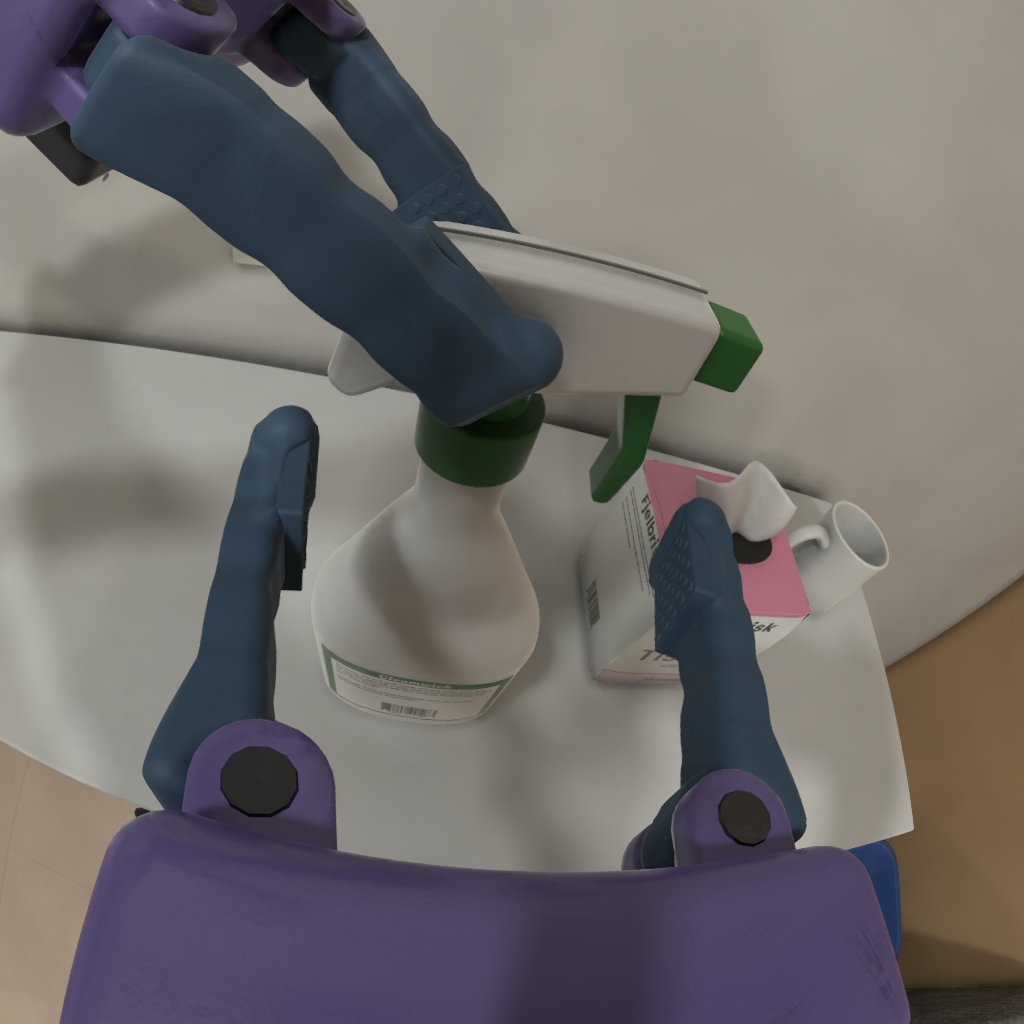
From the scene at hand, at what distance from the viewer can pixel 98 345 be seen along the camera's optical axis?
1.435 ft

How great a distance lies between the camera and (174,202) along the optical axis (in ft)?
1.132

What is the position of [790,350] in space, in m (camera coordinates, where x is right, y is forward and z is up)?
(0.278, 0.446, 0.161)

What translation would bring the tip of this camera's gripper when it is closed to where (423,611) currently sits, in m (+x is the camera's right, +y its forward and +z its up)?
(-0.029, 0.049, -0.040)

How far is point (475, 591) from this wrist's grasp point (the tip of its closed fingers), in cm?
5.1

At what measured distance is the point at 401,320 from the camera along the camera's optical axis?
0.079 m

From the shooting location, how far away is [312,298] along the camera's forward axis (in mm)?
73

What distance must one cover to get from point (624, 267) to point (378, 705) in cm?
24.4

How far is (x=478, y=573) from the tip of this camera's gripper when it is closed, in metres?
0.043

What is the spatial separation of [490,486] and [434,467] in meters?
0.016

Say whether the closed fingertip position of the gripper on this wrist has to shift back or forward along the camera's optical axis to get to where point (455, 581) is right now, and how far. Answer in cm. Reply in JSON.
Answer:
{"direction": "forward", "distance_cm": 3.3}

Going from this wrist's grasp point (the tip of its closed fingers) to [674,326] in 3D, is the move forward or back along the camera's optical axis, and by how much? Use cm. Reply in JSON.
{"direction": "back", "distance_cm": 3.7}

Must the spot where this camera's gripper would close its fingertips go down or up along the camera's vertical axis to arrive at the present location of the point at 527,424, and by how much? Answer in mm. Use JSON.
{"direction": "up", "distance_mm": 18}

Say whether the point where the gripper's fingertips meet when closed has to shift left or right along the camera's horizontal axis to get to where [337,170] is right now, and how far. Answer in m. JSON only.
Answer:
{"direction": "left", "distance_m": 0.021}

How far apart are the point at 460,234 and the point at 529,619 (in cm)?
15.3

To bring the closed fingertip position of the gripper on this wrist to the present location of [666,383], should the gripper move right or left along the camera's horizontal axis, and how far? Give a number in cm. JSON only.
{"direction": "right", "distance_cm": 3.9}

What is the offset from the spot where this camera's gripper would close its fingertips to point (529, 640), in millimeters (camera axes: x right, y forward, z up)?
(11, 81, -59)

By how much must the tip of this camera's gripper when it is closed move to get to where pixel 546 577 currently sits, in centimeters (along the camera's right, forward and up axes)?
(3.1, 27.6, -5.7)

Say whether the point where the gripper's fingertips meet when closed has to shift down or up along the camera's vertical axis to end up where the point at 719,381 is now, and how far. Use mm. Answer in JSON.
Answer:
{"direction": "up", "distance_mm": 27}

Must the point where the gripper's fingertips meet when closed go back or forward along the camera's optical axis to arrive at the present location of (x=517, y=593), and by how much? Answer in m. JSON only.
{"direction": "forward", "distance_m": 0.059}
